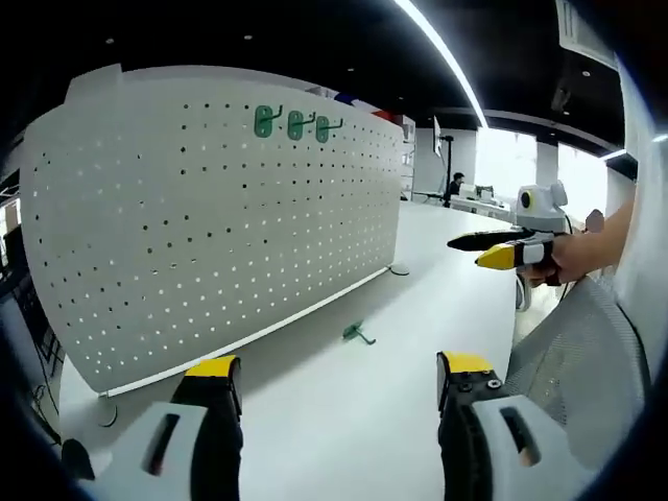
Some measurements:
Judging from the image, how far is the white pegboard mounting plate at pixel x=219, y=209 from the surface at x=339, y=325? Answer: 26.3 centimetres
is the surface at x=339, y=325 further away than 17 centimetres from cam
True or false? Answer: true
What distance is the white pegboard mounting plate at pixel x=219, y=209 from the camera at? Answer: 23.2 centimetres
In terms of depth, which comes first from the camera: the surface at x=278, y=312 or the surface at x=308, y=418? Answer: the surface at x=308, y=418
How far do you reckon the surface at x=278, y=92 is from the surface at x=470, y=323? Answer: 50.1 centimetres
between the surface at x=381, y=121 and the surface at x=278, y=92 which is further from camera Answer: the surface at x=381, y=121
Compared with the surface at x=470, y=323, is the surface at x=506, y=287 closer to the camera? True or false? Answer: false
